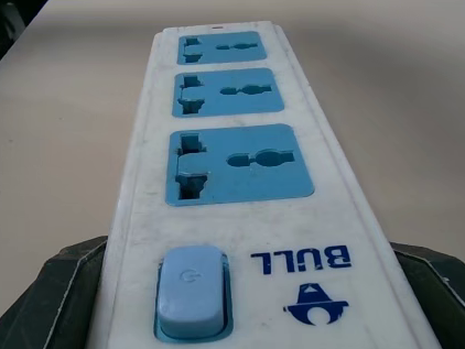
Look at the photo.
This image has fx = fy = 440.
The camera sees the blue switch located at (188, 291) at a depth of 6.8 cm.
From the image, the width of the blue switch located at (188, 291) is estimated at 1.2 cm.
